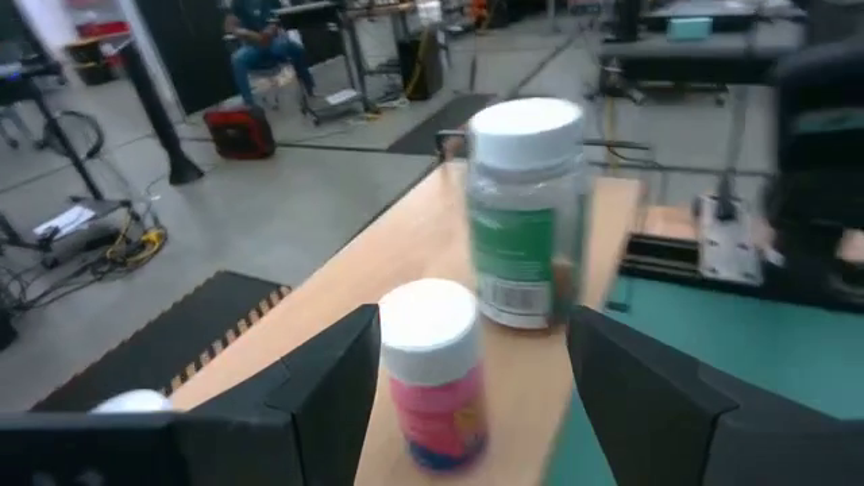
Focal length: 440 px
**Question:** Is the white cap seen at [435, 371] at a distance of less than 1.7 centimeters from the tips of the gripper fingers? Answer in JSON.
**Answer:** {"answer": false}

